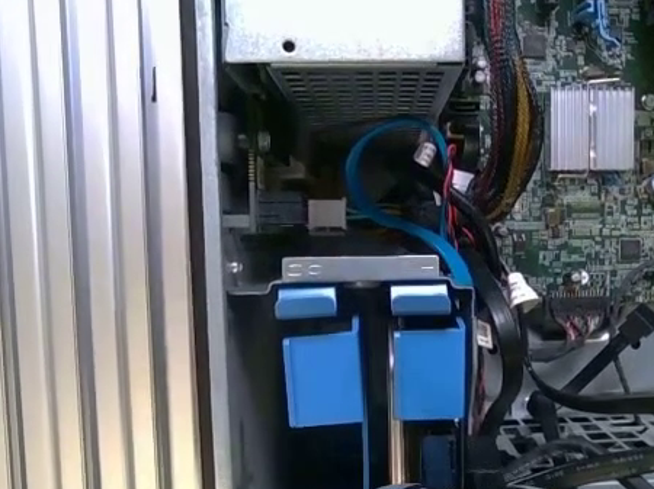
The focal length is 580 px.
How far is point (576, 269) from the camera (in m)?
0.302
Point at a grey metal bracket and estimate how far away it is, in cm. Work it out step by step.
Pixel: (358, 269)
Opposite edges: (282, 270), (437, 267)
Span in the image = √((437 − 282)² + (270 − 267)²) = 155 px
Real span ≈ 4.3 cm
Depth = focal length × real span / span in the image = 580 × 4.3 / 155 = 16.1 cm
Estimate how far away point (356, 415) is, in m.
0.163
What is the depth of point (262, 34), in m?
0.145
